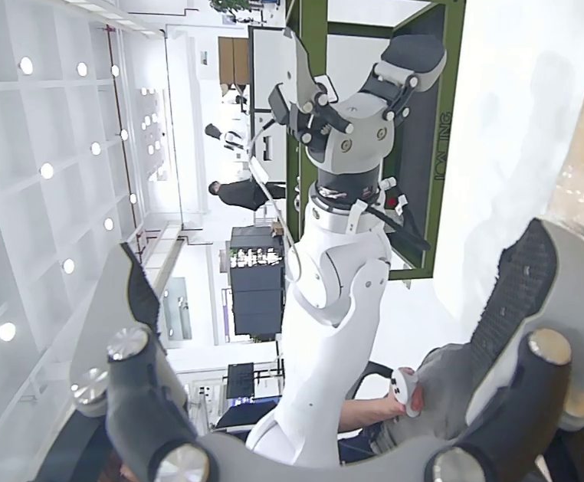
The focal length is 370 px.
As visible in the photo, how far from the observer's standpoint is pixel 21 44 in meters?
4.86

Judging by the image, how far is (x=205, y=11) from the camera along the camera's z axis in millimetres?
5602

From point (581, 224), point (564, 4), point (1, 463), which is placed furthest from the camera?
point (1, 463)

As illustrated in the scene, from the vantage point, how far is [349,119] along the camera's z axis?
26.8cm

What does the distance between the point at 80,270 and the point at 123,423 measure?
275.23 inches

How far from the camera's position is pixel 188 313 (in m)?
6.63

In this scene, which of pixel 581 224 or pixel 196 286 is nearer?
pixel 581 224

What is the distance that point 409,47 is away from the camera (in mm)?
280

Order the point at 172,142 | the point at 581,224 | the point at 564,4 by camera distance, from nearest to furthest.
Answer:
the point at 581,224
the point at 564,4
the point at 172,142

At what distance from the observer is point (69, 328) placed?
588.2 centimetres

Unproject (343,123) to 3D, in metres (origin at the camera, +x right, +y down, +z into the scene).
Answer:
(0.036, -0.087, 0.263)

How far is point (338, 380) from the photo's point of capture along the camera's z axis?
414 millimetres

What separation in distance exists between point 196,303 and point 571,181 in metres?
6.82

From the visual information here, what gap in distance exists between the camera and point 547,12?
284 millimetres

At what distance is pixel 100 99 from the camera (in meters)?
6.26

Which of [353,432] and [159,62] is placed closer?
[353,432]

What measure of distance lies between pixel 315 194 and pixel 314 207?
0.01 metres

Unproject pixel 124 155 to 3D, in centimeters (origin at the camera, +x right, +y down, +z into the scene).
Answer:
(-305.2, -156.0, 685.5)

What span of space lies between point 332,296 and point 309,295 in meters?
0.04

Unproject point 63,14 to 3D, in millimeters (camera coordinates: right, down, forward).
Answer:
(-3472, -3426, 5507)

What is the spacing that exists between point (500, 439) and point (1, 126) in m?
6.05

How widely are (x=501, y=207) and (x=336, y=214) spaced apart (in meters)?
0.21

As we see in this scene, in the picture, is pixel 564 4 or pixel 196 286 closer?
pixel 564 4
